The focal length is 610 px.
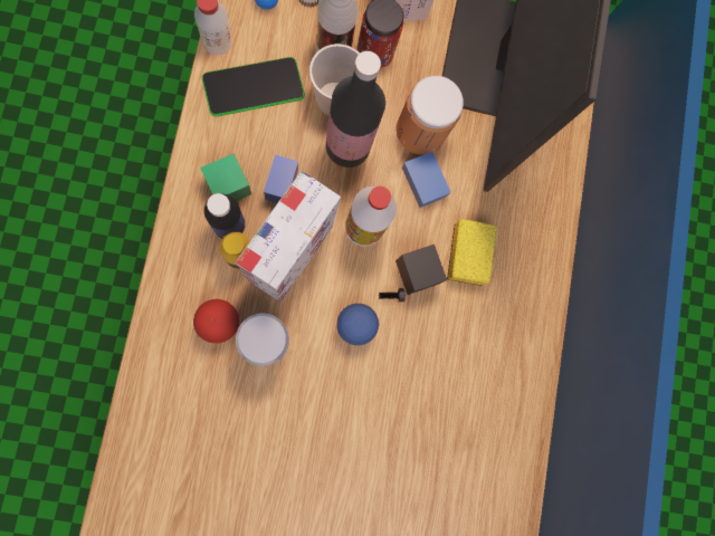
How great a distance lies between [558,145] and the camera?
1075mm

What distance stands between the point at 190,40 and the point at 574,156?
118.0cm

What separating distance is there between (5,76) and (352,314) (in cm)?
134.1

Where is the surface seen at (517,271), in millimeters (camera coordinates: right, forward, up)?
(273, 1036, -7)

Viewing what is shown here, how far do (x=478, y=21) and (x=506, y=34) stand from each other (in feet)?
0.215

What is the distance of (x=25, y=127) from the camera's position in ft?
5.496

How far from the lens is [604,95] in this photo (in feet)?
3.447

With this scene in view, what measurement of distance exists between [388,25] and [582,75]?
412mm

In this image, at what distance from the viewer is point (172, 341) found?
38.06 inches

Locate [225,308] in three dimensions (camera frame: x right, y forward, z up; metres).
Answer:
(-0.198, 0.927, -0.061)

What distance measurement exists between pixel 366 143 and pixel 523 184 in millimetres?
306

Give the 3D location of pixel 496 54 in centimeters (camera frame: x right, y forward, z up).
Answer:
(24.6, 107.7, 37.8)

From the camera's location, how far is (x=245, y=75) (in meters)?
1.029

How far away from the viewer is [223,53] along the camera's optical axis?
1.036m

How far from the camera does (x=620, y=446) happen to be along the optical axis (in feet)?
2.589

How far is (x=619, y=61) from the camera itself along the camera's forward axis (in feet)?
3.341

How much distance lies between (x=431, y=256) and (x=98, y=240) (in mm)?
1062

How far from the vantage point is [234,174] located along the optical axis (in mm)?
955
